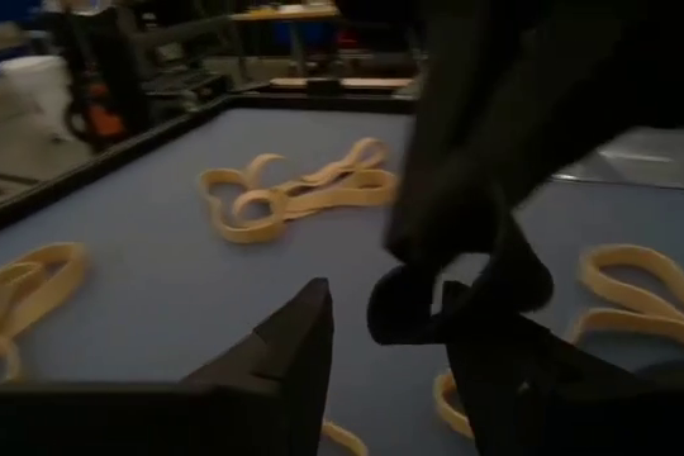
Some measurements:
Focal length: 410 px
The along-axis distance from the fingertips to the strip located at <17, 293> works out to 162 mm.
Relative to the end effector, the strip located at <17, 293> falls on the left.
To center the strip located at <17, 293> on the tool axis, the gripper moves 254 mm left and 86 mm down.
